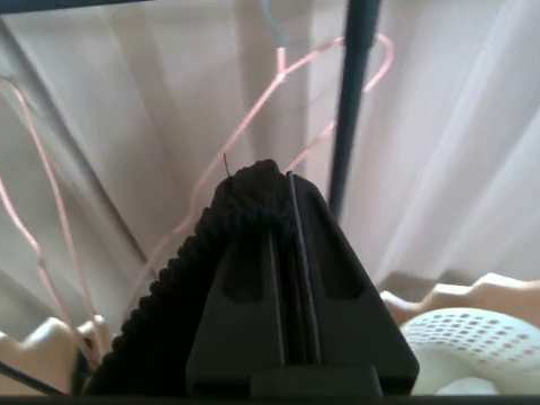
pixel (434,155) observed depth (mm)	775
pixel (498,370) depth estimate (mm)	1048
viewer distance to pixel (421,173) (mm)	818
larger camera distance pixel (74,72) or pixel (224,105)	pixel (224,105)
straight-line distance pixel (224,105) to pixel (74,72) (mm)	239
